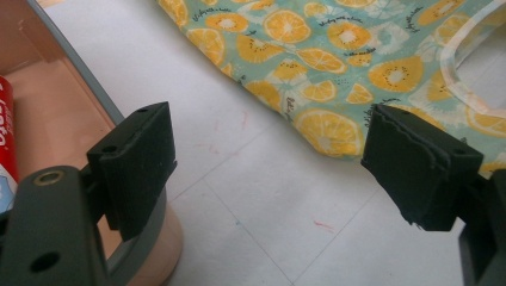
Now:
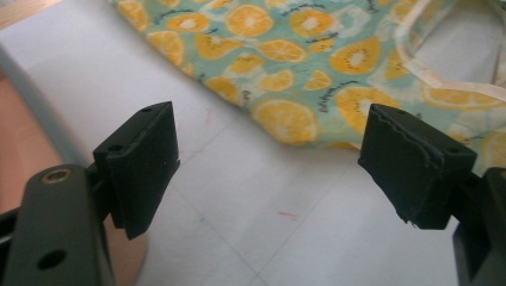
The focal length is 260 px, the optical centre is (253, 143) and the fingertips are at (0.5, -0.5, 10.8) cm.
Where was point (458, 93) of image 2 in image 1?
[505, 121]
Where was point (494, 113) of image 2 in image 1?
out of view
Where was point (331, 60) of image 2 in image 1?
[369, 75]
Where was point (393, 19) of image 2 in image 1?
[437, 41]
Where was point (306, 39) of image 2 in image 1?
[343, 52]
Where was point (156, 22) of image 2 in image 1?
[196, 18]
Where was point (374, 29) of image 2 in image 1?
[414, 48]
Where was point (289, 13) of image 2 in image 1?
[326, 24]
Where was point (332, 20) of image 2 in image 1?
[369, 35]
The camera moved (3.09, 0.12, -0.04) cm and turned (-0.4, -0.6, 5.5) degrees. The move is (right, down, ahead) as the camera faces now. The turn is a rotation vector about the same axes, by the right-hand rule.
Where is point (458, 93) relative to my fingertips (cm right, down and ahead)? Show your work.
In image 1: (505, 121)
Lens distortion: small
With the camera's turn undone = (505, 121) rotated by (0.4, 0.6, -5.5) degrees = (507, 94)
Parallax in x = 507 - 458 = 49 px
Pixels from centre = 507 - 253 = 254 px
Depth = (focal length * move right - pixels from centre * move ahead) / parallax = (260 * 3.09 - 254 * (-0.04)) / 49 = (803.4 - (-10.16)) / 49 = 813.56 / 49 = 16.6 cm
Right of the camera ~ 13.3 cm
Down from the camera ~ -3.2 cm
From the fingertips = (right, down, depth) - fingertips = (13.3, -3.2, 16.6) - (0.5, -0.5, 10.8) = (12.8, -2.7, 5.8) cm
Is that point where the fingertips would close? no
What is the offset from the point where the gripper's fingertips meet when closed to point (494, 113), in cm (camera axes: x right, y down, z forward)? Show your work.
In image 1: out of view, so can't triangulate
Estimated depth ~ 15.4 cm
Right of the camera ~ 14.5 cm
Down from the camera ~ -1.8 cm
From the fingertips = (right, down, depth) - fingertips = (14.5, -1.8, 15.4) - (0.5, -0.5, 10.8) = (14.0, -1.3, 4.6) cm
Is that point where the fingertips would close? no
